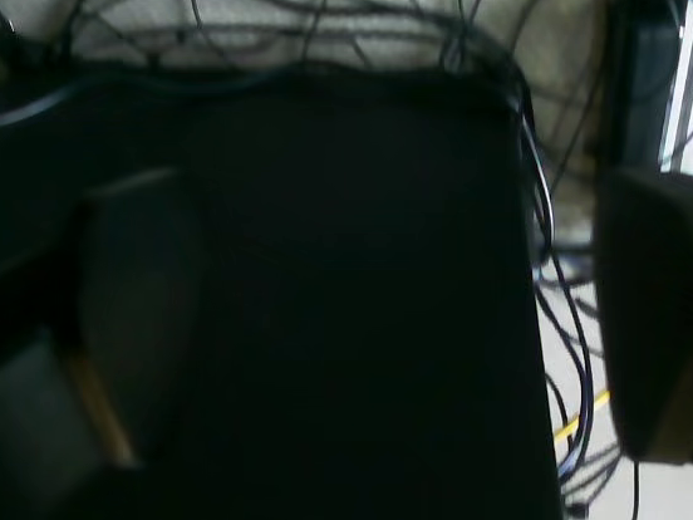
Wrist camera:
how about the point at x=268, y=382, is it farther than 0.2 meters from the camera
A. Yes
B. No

A

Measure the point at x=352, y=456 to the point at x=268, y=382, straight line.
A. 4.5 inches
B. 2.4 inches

B

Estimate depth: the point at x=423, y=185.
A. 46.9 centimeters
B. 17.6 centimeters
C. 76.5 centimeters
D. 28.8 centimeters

A

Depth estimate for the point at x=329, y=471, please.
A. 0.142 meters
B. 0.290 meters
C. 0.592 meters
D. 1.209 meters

B

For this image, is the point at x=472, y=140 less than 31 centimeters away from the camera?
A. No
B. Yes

A

